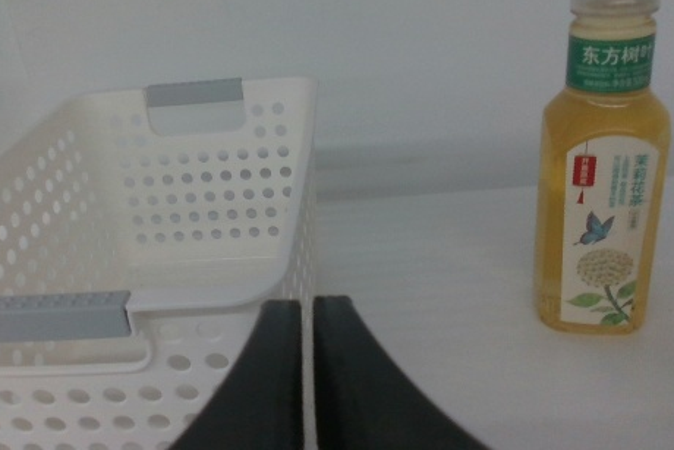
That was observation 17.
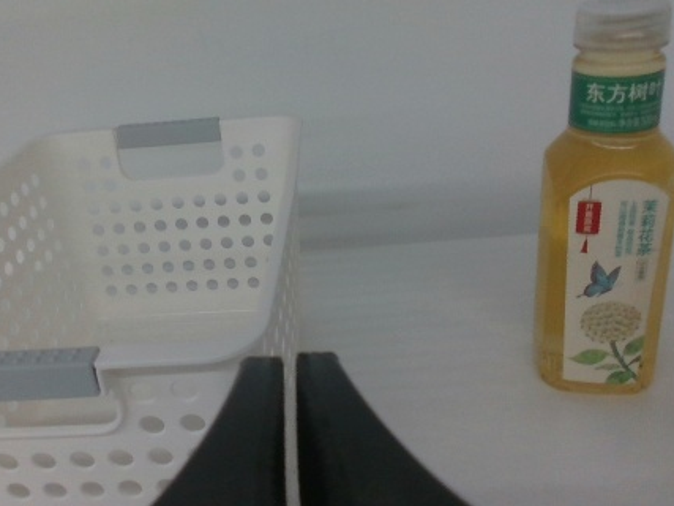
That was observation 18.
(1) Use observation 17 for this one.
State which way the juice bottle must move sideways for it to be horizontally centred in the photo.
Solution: Left.
